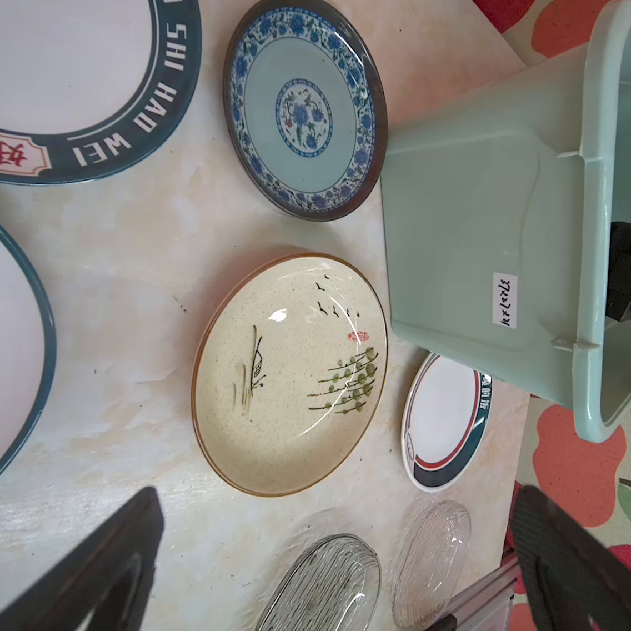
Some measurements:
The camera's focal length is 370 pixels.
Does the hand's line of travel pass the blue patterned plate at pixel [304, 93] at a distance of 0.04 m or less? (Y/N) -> N.
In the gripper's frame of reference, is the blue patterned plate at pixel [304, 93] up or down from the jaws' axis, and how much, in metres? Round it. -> 0.09 up
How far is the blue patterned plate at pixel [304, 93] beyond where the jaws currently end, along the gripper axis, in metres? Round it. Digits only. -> 0.27
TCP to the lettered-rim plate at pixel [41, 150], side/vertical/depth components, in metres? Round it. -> 0.15 to the left, 0.06 up, 0.15 forward
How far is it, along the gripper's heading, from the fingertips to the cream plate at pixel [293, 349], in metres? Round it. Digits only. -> 0.20
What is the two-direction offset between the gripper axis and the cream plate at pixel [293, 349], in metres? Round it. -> 0.04 to the left, 0.09 down
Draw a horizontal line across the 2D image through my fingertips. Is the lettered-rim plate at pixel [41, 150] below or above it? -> Above.
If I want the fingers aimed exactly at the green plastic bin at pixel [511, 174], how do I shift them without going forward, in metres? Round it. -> 0.11 to the right, 0.04 up
